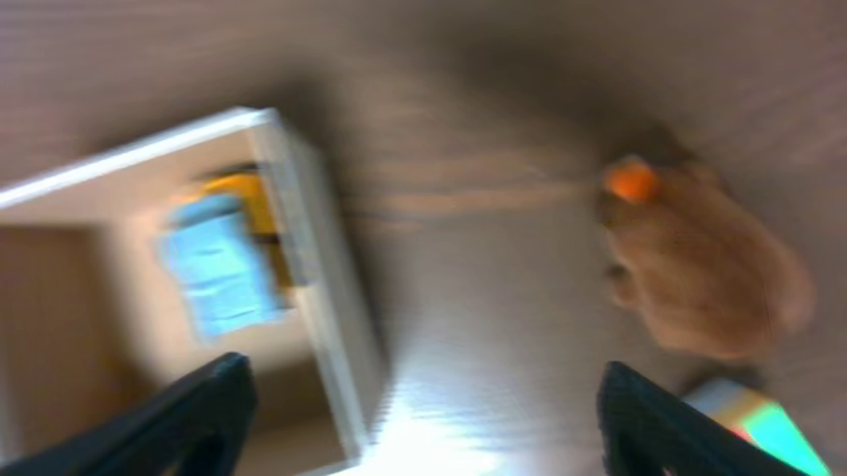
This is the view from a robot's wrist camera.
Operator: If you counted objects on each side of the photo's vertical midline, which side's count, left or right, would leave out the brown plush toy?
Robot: left
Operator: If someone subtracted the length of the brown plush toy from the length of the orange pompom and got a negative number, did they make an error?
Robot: no
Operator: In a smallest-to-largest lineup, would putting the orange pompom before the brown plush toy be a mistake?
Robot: no
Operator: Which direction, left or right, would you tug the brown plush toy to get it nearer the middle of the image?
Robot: left
